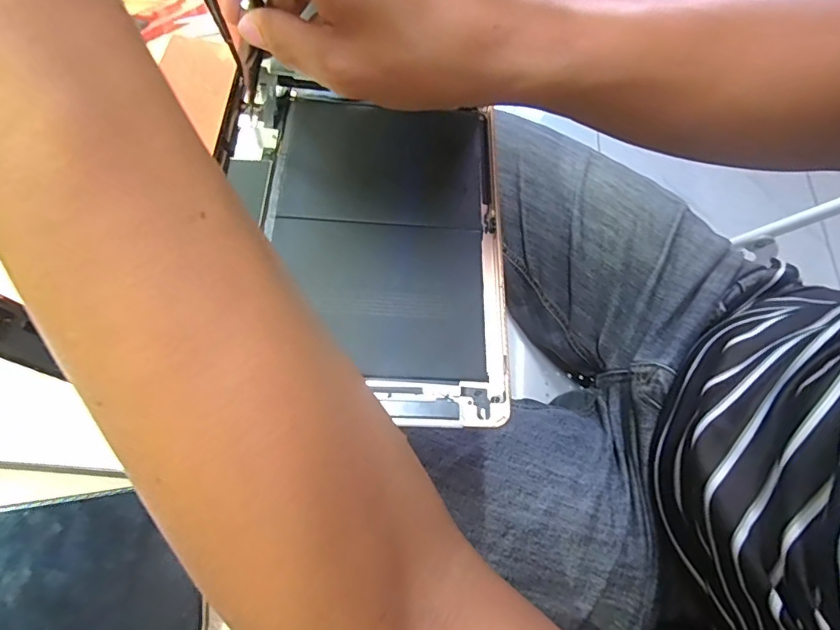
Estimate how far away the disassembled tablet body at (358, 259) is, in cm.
28.2
